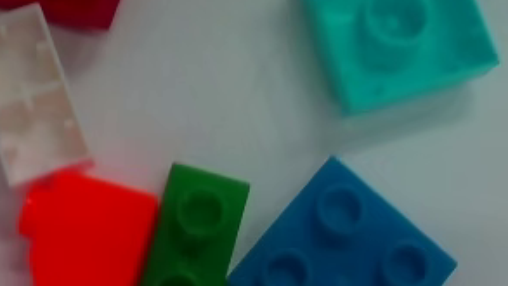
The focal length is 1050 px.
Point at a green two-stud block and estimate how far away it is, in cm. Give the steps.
Pixel: (186, 257)
Opposite edges: (151, 248), (228, 269)
Size in the image = sqrt((228 - 151)**2 + (269 - 248)**2) = 80 px
Physical size ~ 1.4 cm
Depth = focal length * physical size / size in the image = 1050 * 1.4 / 80 = 18.4 cm
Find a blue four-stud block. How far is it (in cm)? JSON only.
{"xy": [342, 273], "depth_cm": 19.4}
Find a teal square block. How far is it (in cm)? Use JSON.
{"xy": [399, 18], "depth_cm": 21.3}
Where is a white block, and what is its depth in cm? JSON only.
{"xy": [28, 94], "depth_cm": 19.6}
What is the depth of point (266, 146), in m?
0.21
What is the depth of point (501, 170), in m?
0.21
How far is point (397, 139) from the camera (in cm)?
21.2
